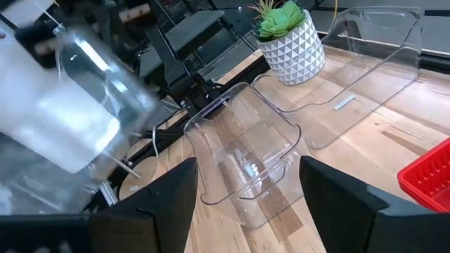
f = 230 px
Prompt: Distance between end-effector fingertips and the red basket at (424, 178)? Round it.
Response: 24 centimetres

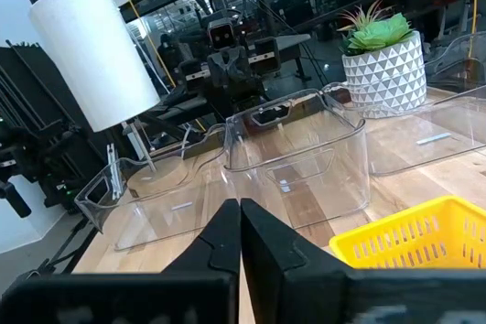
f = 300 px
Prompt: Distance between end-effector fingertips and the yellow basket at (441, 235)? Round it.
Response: 25 centimetres

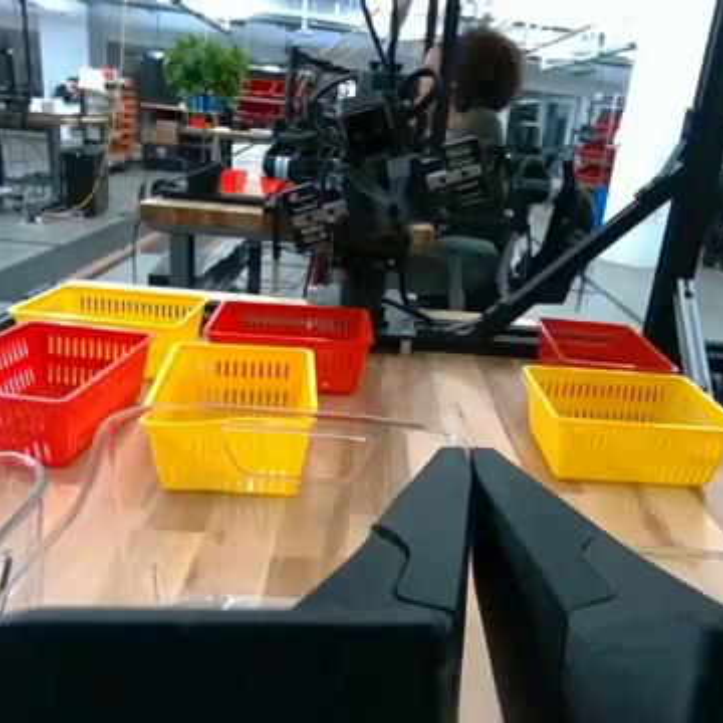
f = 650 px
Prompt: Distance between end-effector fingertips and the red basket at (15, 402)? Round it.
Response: 42 centimetres

